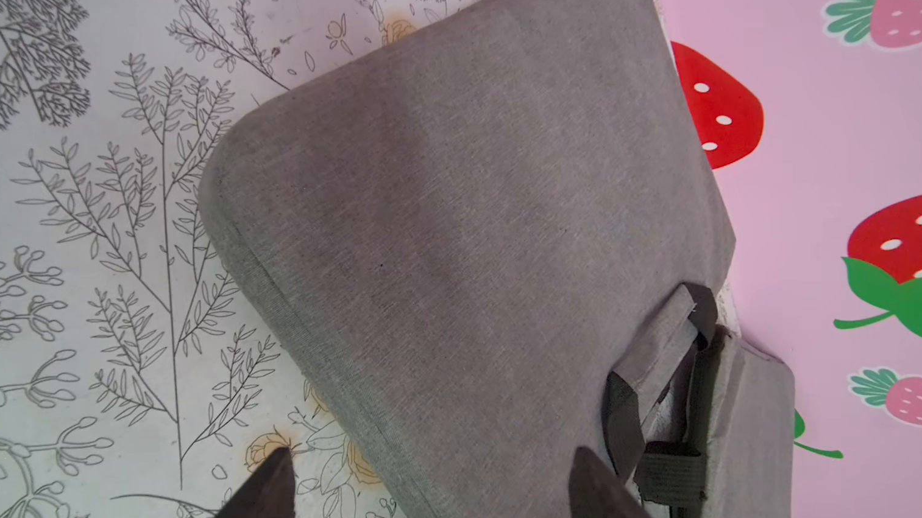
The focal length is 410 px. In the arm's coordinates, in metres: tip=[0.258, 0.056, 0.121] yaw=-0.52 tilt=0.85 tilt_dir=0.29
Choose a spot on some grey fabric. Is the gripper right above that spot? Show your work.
Grey fabric: pixel (461, 210)
Where the gripper would land: (312, 390)
Error right in the picture ≈ 0.065 m
Error up in the picture ≈ 0.070 m
Picture right, in the arm's axes = (cos(yaw), sin(yaw)) = (cos(-0.52), sin(-0.52)) = (0.868, -0.497)
Picture up, in the arm's axes = (-sin(yaw), cos(yaw)) = (0.497, 0.868)
Move = error right * picture right + error up * picture up = 0.065 * (0.868, -0.497) + 0.070 * (0.497, 0.868) = (0.091, 0.028) m
New position = tip + move = (0.258, 0.056) + (0.091, 0.028) = (0.349, 0.084) m
Distance to move = sqrt(0.091^2 + 0.028^2) = 0.095 m
Lined up (within 0.02 m)? 0.095 >= 0.02, so no
